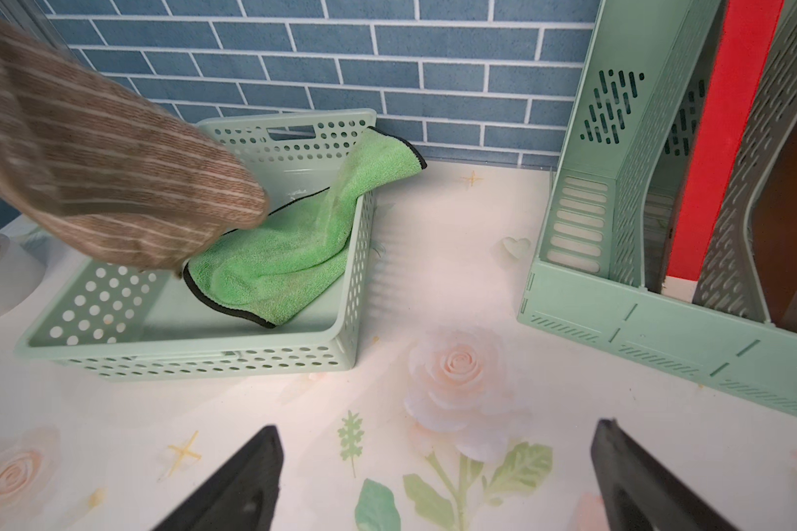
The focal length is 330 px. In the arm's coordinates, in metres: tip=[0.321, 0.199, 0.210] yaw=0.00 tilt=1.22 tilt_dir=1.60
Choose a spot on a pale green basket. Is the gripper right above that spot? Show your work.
Pale green basket: pixel (126, 325)
Where the gripper would land: (446, 523)
Error right in the picture ~ -0.319 m
Error up in the picture ~ 0.144 m
Picture right, in the arm's axes = (cos(yaw), sin(yaw)) = (cos(0.00), sin(0.00)) = (1.000, 0.000)
Picture up, in the arm's axes = (-sin(yaw), cos(yaw)) = (0.000, 1.000)
Move = error right * picture right + error up * picture up = -0.319 * (1.000, 0.000) + 0.144 * (0.000, 1.000) = (-0.319, 0.144) m
Target = tip + move = (0.321, 0.199) + (-0.319, 0.144) = (0.002, 0.343) m
Distance to move = sqrt((-0.319)**2 + 0.144**2) = 0.350 m
Lined up (within 0.02 m)? 0.350 >= 0.02, so no
